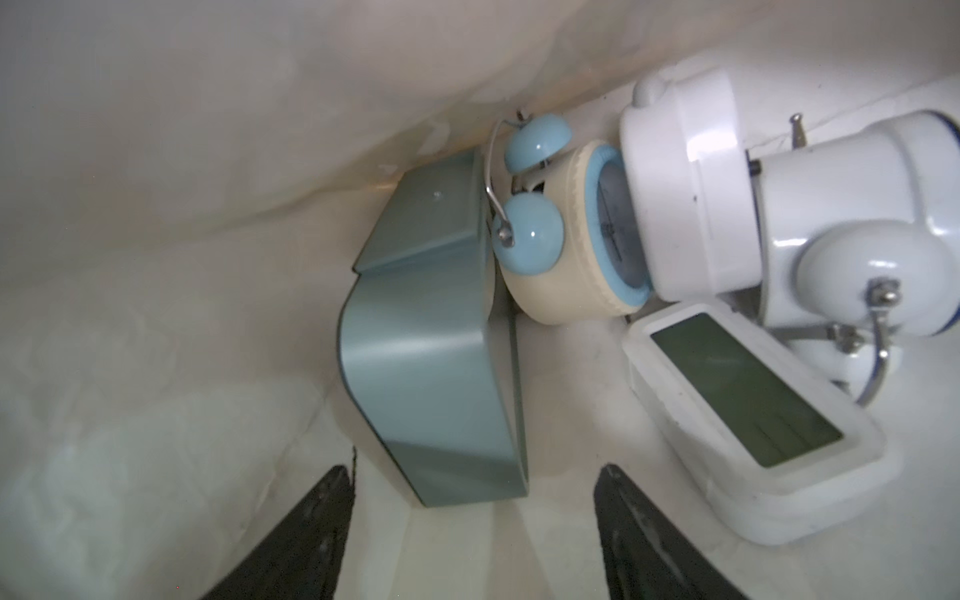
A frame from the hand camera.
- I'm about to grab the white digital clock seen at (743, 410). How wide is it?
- approximately 5.6 centimeters
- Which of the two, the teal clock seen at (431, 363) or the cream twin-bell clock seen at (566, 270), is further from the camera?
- the cream twin-bell clock
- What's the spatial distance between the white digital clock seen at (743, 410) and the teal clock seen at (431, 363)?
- approximately 11.4 centimeters
